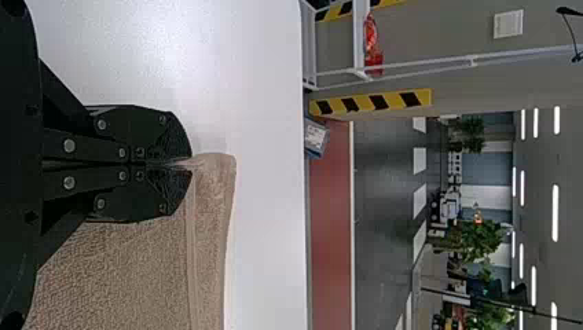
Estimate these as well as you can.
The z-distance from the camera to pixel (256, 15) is 32 cm.
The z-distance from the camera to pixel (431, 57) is 171 cm.
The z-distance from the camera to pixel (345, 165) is 283 cm.
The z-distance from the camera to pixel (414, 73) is 166 cm.
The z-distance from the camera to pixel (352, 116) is 243 cm.
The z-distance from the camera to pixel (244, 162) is 30 cm.
